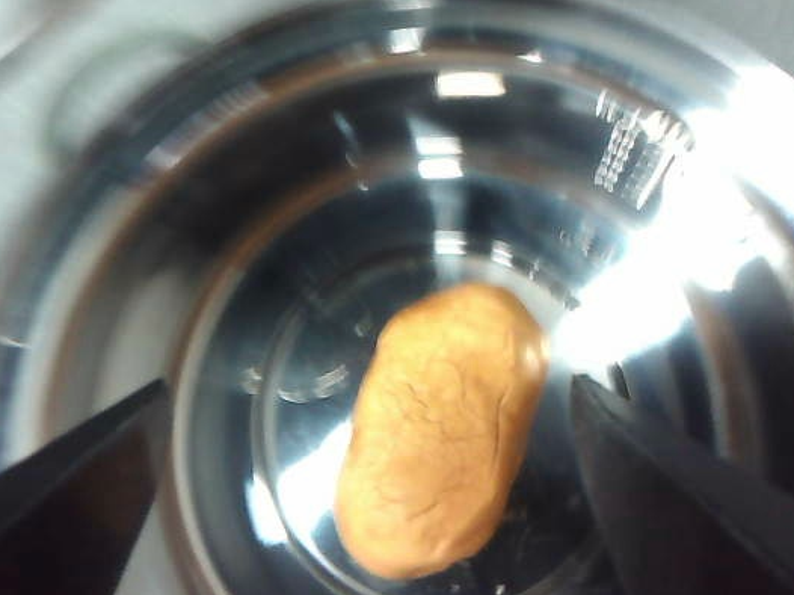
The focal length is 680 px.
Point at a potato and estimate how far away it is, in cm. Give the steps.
Location: (440, 428)
Endpoints: (353, 408), (523, 454)
Span in pixels = √((523 - 353)² + (454 - 408)²) = 176 px
True span ≈ 5.0 cm
Depth = focal length · true span / span in pixels = 680 · 5.0 / 176 = 19.3 cm
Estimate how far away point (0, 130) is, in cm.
37.0
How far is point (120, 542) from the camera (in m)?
0.104
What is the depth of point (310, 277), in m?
0.268
